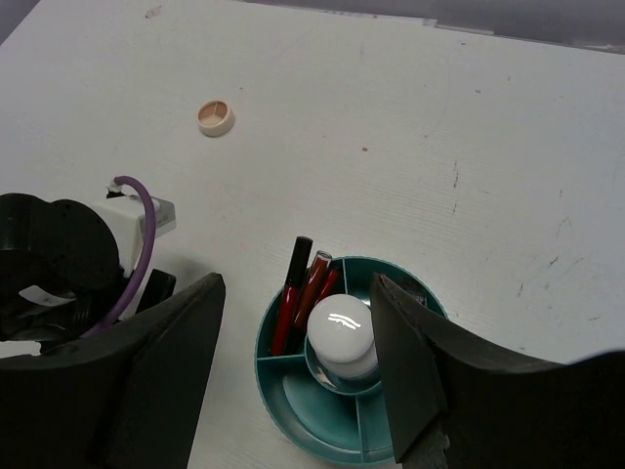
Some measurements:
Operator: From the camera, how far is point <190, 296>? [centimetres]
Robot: 11.6cm.
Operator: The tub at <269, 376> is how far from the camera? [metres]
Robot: 0.303m.
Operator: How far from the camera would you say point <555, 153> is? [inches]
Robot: 16.4in.
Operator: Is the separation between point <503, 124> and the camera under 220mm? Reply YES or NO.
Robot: NO.
